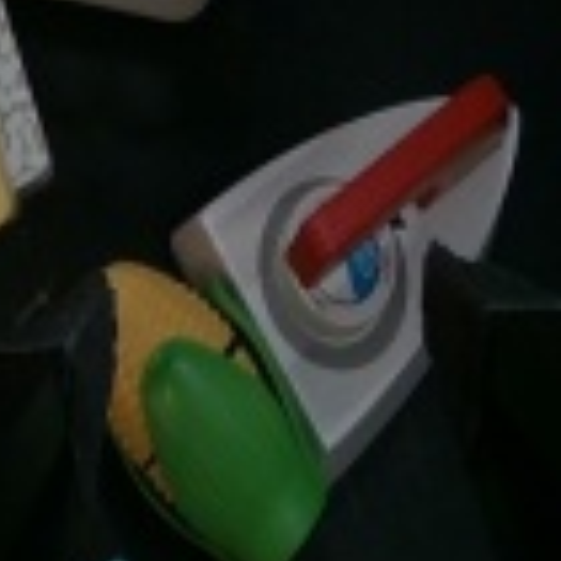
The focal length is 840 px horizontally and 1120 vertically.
how far away is the point at (104, 93) from the camera in this shot
A) 0.443 metres
B) 0.249 metres
C) 0.140 metres
Answer: B
Which is at less depth: the point at (130, 189) or the point at (248, 387)?
A) the point at (130, 189)
B) the point at (248, 387)
Answer: B
Judging from the image, how far is the point at (130, 189) from the point at (104, 93)?
A) 0.025 metres
B) 0.042 metres
Answer: A
Can you tell how far the point at (446, 504) is from the camera?
A) 0.238 metres
B) 0.757 metres
C) 1.349 metres
D) 0.425 metres
Answer: A
dist the point at (376, 536) to the point at (248, 387)?
A) 0.006 metres
B) 0.013 metres
C) 0.056 metres
D) 0.027 metres
Answer: C
How far is it from the point at (125, 173) over to the point at (446, 504)?
A) 0.114 metres
B) 0.067 metres
Answer: A
distance from camera to the point at (195, 558)?
A) 0.415 metres
B) 0.219 metres
Answer: B
